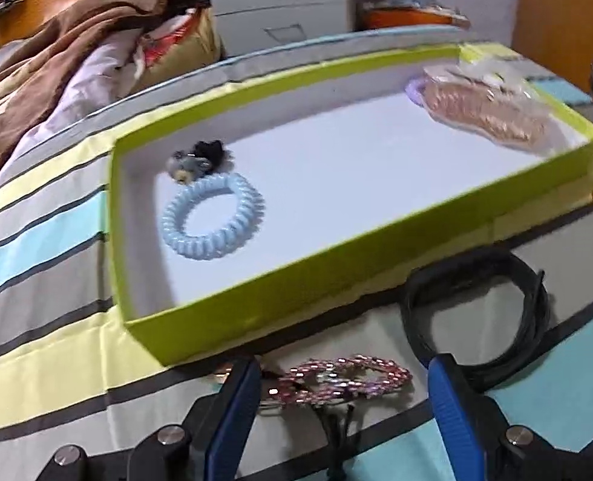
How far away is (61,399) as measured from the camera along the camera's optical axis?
0.137 m

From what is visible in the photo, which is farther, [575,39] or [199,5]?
[199,5]

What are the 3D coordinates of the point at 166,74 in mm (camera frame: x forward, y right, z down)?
(799, -321, -400)

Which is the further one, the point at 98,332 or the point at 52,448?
the point at 98,332

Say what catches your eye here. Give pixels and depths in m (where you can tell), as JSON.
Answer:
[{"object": "pink clip", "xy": [343, 380], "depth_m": 0.128}, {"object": "blue coil", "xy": [211, 212], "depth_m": 0.198}, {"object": "black band", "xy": [476, 316]}, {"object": "tray", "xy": [349, 268], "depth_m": 0.144}]

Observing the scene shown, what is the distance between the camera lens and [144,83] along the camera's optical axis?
739mm

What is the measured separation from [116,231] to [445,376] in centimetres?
15.0

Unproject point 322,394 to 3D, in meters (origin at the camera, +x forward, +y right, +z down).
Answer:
(0.125, 0.009, 0.055)

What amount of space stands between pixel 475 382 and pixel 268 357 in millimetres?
80

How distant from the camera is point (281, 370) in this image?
0.137m

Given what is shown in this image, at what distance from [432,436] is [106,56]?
0.838 metres

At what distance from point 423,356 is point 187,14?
1124 millimetres

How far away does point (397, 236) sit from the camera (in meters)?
0.141

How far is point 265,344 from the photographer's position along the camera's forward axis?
5.73 inches

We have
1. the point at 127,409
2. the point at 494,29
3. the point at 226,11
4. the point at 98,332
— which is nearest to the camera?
the point at 127,409

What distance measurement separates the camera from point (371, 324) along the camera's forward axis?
0.477 feet

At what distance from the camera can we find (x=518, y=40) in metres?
1.067

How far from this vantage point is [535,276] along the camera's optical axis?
0.130 metres
